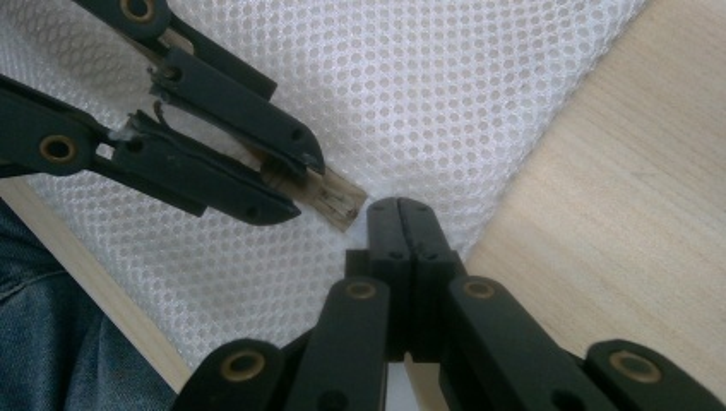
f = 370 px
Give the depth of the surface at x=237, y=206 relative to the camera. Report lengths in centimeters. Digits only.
8.4
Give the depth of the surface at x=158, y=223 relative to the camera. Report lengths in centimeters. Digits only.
11.7
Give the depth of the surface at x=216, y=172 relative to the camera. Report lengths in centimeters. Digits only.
7.9
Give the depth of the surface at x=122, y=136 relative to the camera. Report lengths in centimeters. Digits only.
7.1
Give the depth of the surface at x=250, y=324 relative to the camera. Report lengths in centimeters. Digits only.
10.9
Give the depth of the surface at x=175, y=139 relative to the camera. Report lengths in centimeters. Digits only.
7.8
